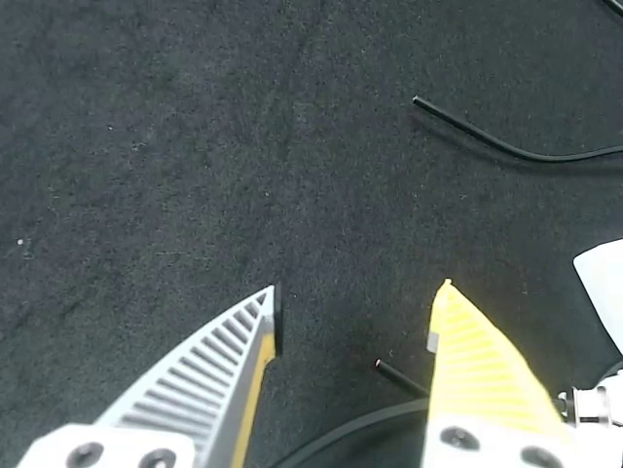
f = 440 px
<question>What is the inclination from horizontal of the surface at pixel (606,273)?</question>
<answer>roughly 57°</answer>
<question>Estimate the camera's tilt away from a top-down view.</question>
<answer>roughly 20°</answer>
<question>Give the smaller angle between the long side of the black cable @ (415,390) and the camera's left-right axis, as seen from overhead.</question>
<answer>roughly 33°</answer>
